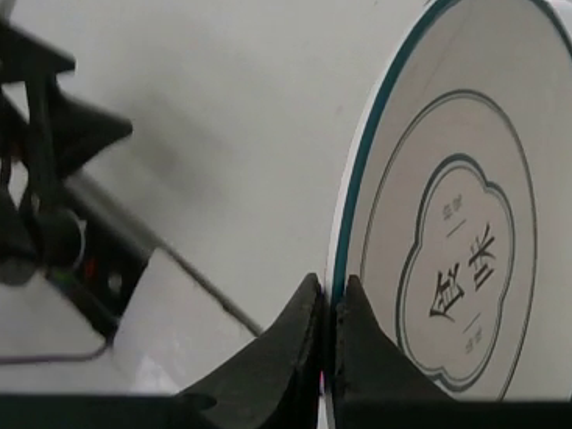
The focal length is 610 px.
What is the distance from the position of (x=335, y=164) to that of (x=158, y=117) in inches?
8.23

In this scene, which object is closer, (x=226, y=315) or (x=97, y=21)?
(x=226, y=315)

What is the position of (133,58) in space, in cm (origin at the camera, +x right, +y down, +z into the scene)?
(-15.4, -15.9, 64.6)

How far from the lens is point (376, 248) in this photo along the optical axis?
0.545 feet

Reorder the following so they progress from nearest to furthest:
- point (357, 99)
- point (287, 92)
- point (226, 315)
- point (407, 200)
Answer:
point (407, 200)
point (357, 99)
point (287, 92)
point (226, 315)

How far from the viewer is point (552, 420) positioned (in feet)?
0.103

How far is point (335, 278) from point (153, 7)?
1.835 ft

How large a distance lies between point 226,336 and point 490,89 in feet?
1.407

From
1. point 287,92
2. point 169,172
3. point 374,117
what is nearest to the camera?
point 374,117

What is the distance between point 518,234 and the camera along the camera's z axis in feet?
0.737

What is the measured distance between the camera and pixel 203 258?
596mm

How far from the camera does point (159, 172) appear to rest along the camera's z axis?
2.055 ft

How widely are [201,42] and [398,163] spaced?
0.464m

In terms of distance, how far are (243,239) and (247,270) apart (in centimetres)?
2.9

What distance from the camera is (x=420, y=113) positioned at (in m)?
0.172

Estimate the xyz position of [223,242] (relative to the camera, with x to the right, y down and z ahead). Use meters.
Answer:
(-0.057, 0.026, 0.581)

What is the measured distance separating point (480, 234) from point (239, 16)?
422 millimetres

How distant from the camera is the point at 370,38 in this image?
19.49 inches

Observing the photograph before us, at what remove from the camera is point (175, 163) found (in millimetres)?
614

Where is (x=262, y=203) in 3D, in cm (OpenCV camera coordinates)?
(-2.0, -1.0, 55.6)

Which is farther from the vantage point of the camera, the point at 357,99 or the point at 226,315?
the point at 226,315

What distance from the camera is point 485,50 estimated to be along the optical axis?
7.30 inches

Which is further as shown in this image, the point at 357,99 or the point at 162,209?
the point at 162,209
